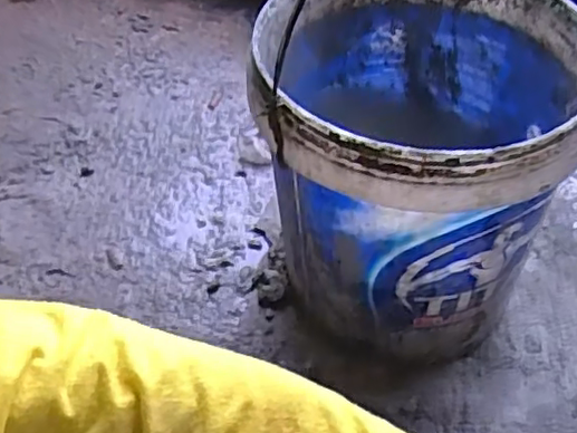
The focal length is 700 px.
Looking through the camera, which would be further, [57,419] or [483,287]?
[483,287]

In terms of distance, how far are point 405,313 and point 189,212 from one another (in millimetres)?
339

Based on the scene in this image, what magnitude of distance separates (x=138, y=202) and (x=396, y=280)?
0.399 meters

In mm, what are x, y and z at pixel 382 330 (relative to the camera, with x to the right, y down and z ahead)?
(92, 111, 691)

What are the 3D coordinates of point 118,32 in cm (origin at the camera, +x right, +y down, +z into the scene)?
(-27.6, -29.9, 112.7)

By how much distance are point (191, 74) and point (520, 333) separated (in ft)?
1.991

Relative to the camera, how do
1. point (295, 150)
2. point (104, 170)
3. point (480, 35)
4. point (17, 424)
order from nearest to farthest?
point (17, 424), point (295, 150), point (480, 35), point (104, 170)

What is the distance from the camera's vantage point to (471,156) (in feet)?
1.590

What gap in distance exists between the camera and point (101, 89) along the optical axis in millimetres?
1031

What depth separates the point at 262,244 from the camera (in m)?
0.844

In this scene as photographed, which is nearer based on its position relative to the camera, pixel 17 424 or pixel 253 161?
pixel 17 424

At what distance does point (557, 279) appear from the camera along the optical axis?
0.802 m

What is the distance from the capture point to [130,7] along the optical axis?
1157 mm

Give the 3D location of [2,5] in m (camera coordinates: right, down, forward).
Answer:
(-0.466, -0.346, 1.133)

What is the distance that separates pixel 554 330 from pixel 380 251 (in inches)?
11.44

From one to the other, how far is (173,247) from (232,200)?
0.099m

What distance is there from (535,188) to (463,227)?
6.4 centimetres

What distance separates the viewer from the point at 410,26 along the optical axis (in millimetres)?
732

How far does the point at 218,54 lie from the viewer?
107.8 centimetres

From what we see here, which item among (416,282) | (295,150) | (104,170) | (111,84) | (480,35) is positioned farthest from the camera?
(111,84)

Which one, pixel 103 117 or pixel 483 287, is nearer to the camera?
pixel 483 287

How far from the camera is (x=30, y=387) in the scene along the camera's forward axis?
0.247 meters

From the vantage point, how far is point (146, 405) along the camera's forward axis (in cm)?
26.1
